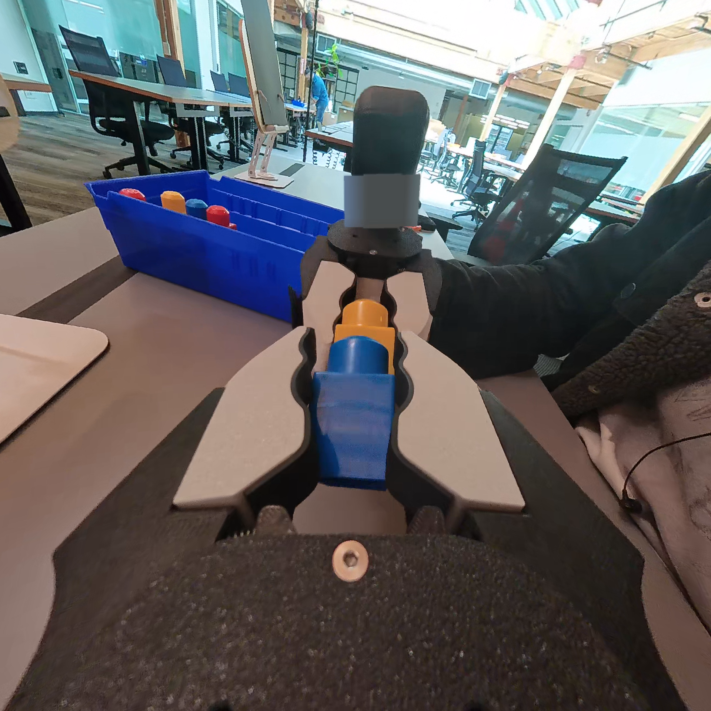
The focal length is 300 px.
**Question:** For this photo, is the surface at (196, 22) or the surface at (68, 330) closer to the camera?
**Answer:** surface at (68, 330)

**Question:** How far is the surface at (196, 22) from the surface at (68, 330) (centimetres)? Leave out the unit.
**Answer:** 741.4

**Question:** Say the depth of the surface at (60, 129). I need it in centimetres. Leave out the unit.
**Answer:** 390.5

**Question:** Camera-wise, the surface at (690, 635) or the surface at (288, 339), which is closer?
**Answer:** surface at (288, 339)

